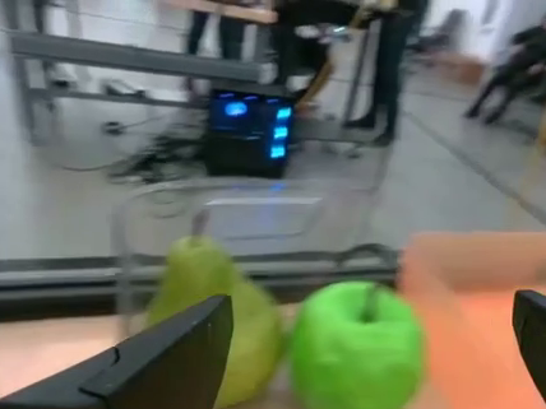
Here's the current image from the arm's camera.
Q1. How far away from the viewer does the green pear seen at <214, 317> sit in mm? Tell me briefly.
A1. Close to 94 mm.

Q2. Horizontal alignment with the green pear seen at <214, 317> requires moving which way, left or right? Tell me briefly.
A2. Pretty sure it's left.

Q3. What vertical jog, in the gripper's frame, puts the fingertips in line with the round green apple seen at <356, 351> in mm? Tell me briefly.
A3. Just 71 mm down.

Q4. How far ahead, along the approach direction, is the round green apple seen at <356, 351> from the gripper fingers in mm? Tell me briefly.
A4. That'd be 78 mm.

